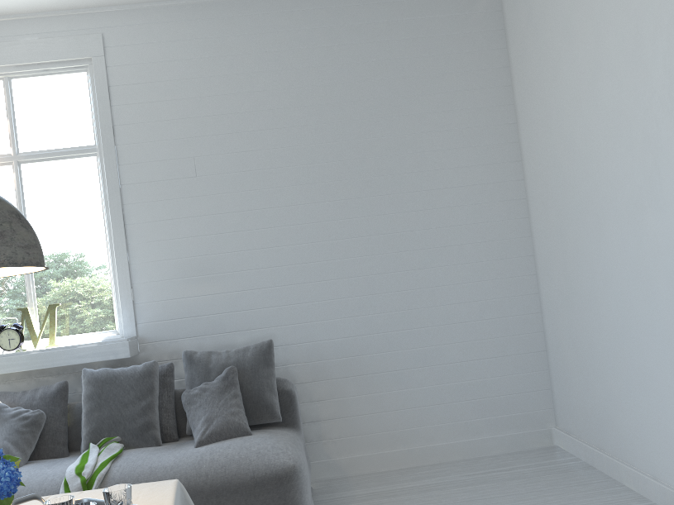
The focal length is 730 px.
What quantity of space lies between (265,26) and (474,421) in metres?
3.40

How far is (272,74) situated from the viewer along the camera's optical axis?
5582 mm

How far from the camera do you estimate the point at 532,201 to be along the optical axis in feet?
18.1

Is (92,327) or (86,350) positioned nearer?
(86,350)

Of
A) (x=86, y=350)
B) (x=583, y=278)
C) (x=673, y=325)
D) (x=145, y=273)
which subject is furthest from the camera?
(x=145, y=273)

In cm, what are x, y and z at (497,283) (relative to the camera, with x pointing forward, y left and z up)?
(561, -123, -24)

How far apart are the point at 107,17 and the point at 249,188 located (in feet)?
5.42

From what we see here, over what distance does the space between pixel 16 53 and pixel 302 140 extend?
2.19 meters

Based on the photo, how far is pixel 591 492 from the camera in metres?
4.34

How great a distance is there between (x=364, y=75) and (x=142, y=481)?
3.31 m

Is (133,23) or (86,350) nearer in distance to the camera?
(86,350)

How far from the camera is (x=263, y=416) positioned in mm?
4893

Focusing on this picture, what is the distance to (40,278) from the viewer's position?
5470 mm

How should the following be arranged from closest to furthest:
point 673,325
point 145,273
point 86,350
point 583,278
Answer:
1. point 673,325
2. point 583,278
3. point 86,350
4. point 145,273

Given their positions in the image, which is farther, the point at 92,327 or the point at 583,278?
the point at 92,327

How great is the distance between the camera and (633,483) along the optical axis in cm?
427

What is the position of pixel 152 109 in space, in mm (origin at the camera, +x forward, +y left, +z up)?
(5513, 1374, 1066)

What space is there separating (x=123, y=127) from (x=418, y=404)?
303 centimetres

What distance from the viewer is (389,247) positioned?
5572 mm

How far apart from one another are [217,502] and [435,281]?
2394 mm

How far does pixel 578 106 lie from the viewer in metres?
4.50

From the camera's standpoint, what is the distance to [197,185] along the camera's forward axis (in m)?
5.50

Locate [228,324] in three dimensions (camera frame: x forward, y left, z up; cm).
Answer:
(547, 81, -54)
